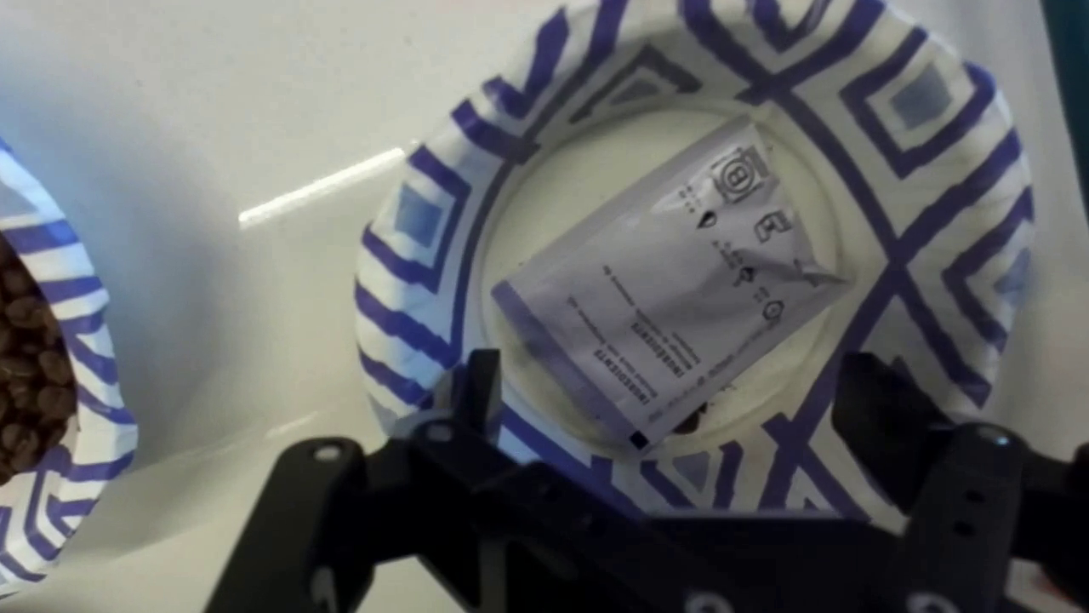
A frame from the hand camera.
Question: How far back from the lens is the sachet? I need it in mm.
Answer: approx. 164 mm

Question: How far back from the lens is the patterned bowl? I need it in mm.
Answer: approx. 123 mm

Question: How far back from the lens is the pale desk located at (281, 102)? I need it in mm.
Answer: approx. 146 mm

